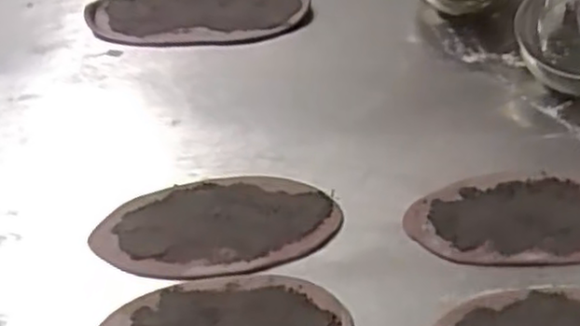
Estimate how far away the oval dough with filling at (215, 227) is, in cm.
56.2
